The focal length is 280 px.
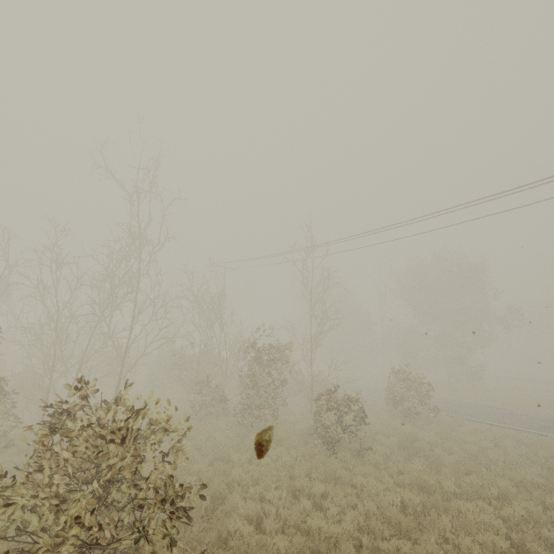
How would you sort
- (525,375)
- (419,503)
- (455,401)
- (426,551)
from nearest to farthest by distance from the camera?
(426,551)
(419,503)
(455,401)
(525,375)

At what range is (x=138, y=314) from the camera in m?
14.6

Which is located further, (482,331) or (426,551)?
(482,331)

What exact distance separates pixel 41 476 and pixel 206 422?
39.2ft

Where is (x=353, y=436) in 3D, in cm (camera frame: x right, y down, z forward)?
(307, 640, 1123)

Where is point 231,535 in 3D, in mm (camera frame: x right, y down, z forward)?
(-1051, 5995, 6491)

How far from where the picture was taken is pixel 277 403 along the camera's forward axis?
541 inches

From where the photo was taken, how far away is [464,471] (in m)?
9.55

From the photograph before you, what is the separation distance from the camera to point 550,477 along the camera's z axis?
32.0 feet

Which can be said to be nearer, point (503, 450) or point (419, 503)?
point (419, 503)

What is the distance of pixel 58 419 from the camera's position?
5033 mm

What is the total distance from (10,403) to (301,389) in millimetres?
18038

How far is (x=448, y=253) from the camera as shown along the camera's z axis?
3361cm

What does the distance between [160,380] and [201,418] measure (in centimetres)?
856

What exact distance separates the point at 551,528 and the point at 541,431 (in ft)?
41.1

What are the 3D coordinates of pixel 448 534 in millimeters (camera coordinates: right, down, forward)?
(4097, 6154, 6720)

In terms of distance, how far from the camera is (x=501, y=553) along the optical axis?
6.19 m

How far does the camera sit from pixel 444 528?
7076 millimetres

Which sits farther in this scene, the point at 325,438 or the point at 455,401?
the point at 455,401

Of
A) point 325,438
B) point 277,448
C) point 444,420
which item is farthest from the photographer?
point 444,420

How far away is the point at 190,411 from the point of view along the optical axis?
16661 millimetres

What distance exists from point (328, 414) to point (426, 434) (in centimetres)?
602

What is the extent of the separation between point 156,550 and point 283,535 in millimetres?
3564
